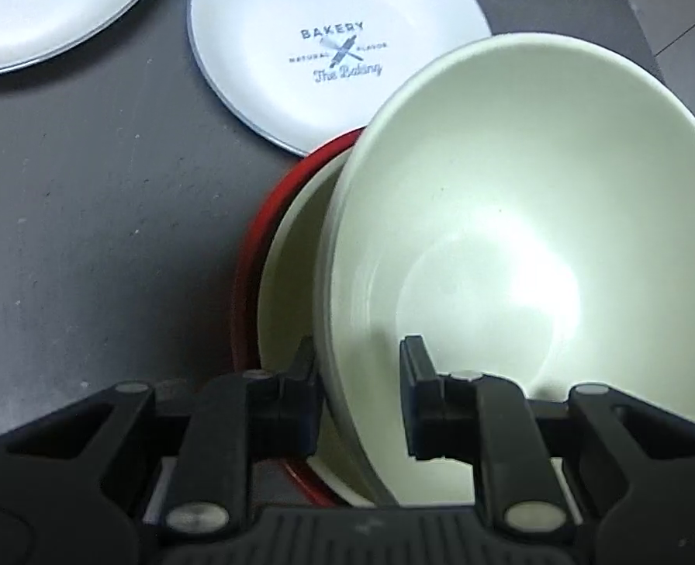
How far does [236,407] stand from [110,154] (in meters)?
0.218

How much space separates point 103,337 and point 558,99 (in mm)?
215

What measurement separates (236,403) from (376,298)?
9.7 cm

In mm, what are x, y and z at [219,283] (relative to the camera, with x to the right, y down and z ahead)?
(-61, 1, 272)

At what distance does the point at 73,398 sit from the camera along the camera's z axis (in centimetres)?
23.9

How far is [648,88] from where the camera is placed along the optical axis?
0.520 ft

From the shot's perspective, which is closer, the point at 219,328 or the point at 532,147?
the point at 532,147

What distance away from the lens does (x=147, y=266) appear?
0.263 meters

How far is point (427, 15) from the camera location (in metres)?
0.325

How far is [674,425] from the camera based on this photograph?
8.2 centimetres

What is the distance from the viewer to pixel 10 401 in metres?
0.230

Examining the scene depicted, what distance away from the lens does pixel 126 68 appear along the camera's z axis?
27.9cm

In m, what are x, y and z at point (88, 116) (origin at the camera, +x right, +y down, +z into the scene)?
(-0.134, -0.081, 0.268)

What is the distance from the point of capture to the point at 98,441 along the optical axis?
78 millimetres

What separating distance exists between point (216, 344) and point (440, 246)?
0.122 meters

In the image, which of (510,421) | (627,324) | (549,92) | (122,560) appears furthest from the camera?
(627,324)

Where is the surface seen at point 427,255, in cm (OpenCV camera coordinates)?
(2.8, -0.9, 19.9)

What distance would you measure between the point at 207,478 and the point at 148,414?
0.027 meters

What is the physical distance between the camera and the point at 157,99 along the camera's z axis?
0.922ft

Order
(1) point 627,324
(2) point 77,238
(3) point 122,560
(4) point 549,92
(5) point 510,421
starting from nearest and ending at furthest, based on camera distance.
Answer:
1. (3) point 122,560
2. (5) point 510,421
3. (4) point 549,92
4. (1) point 627,324
5. (2) point 77,238

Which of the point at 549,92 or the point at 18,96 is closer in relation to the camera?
the point at 549,92

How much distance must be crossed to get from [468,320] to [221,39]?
0.193 metres
